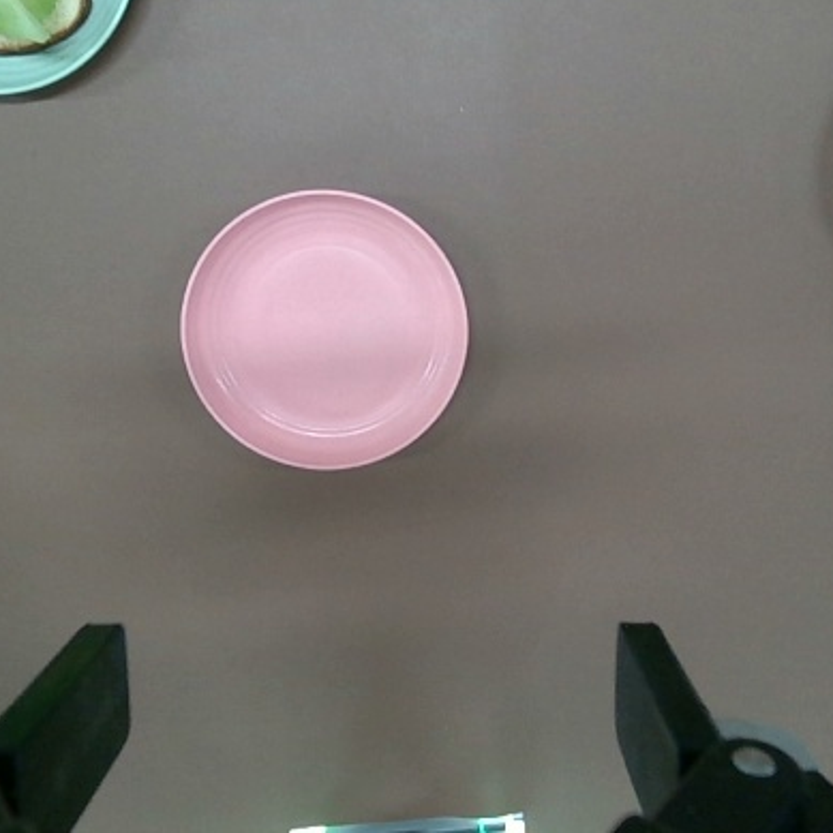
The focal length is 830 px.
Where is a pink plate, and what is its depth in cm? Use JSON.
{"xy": [322, 309], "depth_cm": 59.6}
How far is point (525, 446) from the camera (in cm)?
62.5
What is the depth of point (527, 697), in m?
0.667
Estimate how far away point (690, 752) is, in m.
0.113
